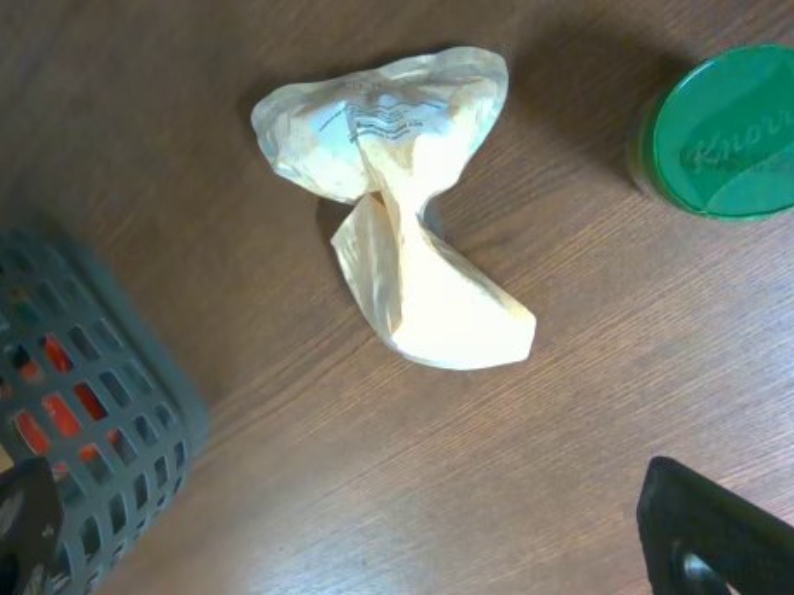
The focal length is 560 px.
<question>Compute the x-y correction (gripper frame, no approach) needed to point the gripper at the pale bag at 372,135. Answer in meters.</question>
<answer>Right: 0.007 meters and up: 0.023 meters.</answer>
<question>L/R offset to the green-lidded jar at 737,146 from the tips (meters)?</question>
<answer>Right: 0.148 meters.</answer>
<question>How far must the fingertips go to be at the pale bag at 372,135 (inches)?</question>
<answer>8.0 inches.</answer>
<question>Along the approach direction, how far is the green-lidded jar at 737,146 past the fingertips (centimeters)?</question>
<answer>14.8 centimeters.</answer>
